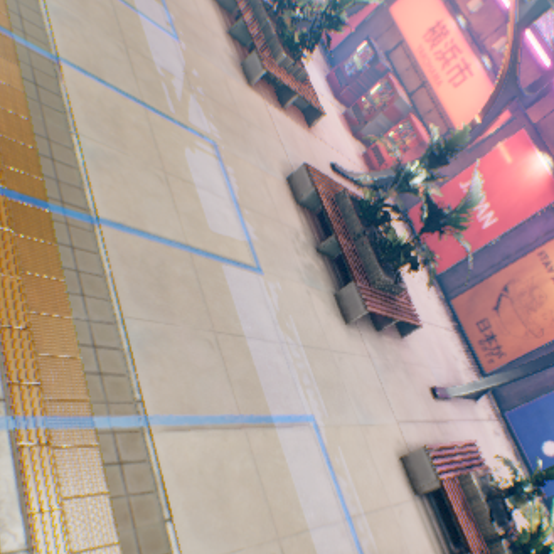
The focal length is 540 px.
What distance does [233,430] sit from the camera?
6945 millimetres

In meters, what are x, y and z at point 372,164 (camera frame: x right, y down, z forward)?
(3.33, -3.71, 18.89)

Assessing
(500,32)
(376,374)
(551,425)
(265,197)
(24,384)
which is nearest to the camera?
(24,384)

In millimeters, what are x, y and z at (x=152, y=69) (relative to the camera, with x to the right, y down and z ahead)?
(-2285, -3783, 11032)

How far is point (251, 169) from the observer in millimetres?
11904

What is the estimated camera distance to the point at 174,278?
25.9ft

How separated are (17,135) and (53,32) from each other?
9.00 feet

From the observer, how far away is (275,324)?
916 centimetres

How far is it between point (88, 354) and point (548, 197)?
14250 millimetres

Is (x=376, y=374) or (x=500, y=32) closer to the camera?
(x=376, y=374)

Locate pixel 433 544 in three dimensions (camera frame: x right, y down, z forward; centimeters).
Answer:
(280, 479, 886)

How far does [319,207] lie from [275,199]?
1.49 meters

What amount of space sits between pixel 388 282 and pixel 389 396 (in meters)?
2.56

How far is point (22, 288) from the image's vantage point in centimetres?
595

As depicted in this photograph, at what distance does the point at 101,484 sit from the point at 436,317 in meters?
12.7

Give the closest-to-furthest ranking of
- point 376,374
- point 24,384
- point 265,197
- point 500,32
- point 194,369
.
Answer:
point 24,384, point 194,369, point 376,374, point 265,197, point 500,32

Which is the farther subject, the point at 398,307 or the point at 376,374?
the point at 398,307

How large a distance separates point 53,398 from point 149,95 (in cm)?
660

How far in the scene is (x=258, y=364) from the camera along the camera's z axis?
26.8 ft

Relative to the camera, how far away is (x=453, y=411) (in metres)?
13.0

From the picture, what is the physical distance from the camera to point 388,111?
19104mm

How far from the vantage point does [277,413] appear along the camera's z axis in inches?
307

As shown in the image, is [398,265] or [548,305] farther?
[548,305]
